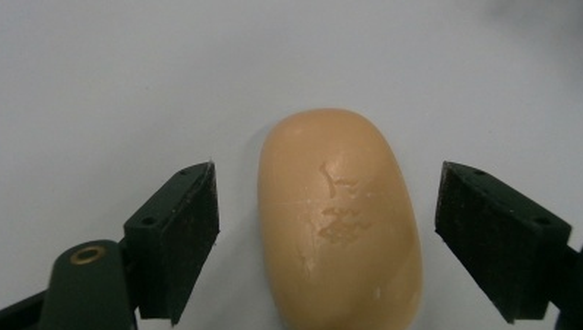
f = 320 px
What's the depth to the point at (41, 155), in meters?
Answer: 0.144 meters.
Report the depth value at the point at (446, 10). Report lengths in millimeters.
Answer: It's about 185 millimeters away.
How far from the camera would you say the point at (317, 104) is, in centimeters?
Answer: It's roughly 15.7 centimeters from the lens.
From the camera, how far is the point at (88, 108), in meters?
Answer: Depth: 0.154 meters.
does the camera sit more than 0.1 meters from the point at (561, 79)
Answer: Yep.
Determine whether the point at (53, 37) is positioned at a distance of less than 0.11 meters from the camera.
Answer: Nope.
